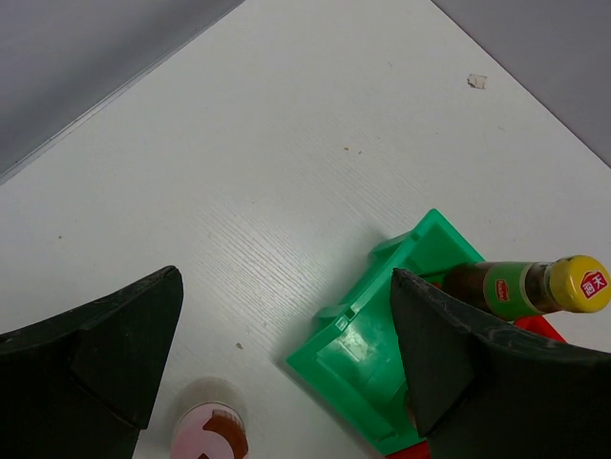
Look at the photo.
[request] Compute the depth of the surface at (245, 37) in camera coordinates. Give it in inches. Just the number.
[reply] 16.5
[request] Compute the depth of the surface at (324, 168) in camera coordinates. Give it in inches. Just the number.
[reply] 15.8
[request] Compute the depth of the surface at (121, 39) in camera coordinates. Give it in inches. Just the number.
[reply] 14.8
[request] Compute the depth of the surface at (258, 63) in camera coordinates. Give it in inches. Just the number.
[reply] 16.3
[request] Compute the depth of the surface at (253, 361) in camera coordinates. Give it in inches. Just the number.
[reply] 13.4
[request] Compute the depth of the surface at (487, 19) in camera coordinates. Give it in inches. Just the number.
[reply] 18.6
